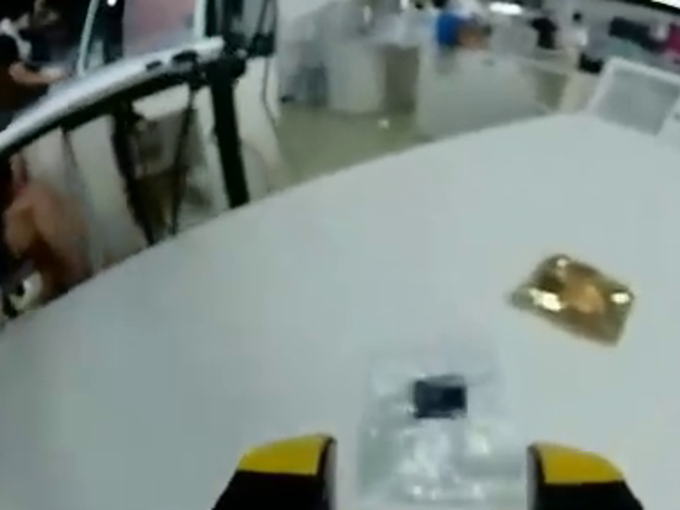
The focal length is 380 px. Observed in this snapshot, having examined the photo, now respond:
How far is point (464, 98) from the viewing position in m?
2.155

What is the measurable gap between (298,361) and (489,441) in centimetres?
9.1

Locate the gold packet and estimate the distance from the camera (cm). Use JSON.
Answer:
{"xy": [572, 296], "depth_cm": 18.2}

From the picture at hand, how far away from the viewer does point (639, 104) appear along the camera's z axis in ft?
3.306

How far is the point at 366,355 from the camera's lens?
0.556 ft

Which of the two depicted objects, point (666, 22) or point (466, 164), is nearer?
point (466, 164)

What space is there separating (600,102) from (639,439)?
137.8 cm

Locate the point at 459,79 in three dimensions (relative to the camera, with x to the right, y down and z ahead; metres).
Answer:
(0.695, -1.117, 2.110)

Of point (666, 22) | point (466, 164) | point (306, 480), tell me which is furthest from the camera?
point (666, 22)

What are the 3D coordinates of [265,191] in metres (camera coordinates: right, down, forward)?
(-0.384, -0.313, 1.864)

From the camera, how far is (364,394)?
15.1 centimetres

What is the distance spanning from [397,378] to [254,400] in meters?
0.063

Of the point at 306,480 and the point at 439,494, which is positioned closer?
the point at 306,480

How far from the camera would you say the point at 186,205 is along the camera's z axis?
183.2 cm

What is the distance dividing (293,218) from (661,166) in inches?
19.21

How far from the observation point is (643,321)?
0.159 m

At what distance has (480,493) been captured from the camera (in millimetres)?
107

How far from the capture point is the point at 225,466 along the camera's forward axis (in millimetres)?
127
